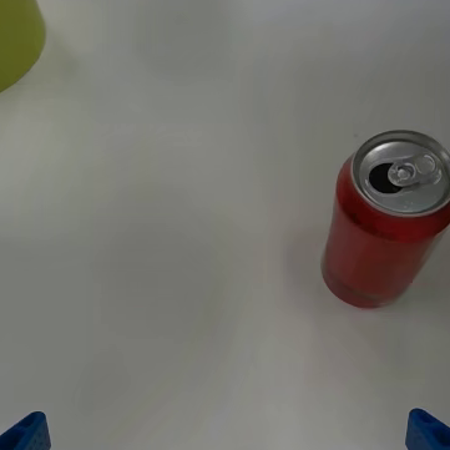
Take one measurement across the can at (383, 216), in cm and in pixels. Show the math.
Actual size ≈ 6.3 cm
Edge pixels: (337, 186), (432, 248)
Size in the image = √((432 − 337)² + (248 − 186)²) = 113 px
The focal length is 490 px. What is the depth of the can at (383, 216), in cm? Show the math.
Distance = focal length × actual size ÷ size in the image = 490 × 6.3 ÷ 113 = 27.3 cm
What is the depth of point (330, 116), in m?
0.43
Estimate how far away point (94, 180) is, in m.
0.42
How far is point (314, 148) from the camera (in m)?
0.42
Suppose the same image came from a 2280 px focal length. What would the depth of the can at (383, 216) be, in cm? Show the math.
Distance = focal length × actual size ÷ size in the image = 2280 × 6.3 ÷ 113 = 127.1 cm
